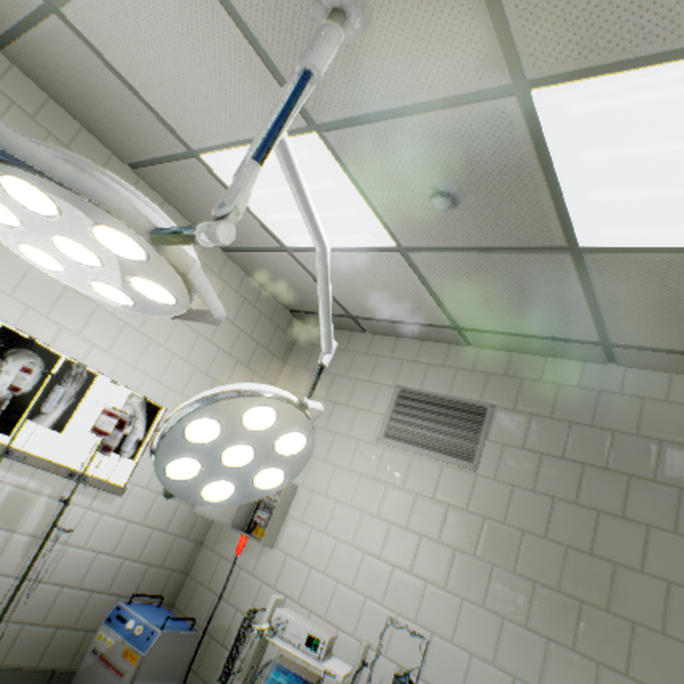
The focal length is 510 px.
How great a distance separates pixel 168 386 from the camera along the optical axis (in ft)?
13.3

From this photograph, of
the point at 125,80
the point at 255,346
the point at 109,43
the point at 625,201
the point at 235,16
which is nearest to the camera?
the point at 235,16

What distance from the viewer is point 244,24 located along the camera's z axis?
2.01 metres

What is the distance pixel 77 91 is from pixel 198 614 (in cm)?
391

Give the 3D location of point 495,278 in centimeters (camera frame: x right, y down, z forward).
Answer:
(91, -39, 305)

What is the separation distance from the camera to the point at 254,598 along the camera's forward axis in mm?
4042

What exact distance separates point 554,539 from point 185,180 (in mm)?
3272

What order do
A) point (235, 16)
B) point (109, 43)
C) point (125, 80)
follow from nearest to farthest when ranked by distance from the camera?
point (235, 16)
point (109, 43)
point (125, 80)

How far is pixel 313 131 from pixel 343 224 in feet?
2.47

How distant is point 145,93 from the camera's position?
2662mm

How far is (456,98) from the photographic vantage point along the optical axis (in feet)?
6.48

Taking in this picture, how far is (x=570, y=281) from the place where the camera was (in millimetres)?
2802

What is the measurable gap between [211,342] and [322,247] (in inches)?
95.1

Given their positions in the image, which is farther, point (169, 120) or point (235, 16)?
point (169, 120)

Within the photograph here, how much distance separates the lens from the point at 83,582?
147 inches

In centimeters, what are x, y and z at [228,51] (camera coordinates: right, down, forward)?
(-51, -131, 216)

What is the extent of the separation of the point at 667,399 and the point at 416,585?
1962 mm

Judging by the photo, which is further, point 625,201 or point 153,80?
point 153,80

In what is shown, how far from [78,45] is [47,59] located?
372 mm

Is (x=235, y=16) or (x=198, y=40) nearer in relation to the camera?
(x=235, y=16)

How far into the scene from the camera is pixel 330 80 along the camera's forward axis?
211 cm

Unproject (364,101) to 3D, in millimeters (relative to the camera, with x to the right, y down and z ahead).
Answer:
(95, -1057, 2145)

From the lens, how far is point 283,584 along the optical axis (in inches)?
157
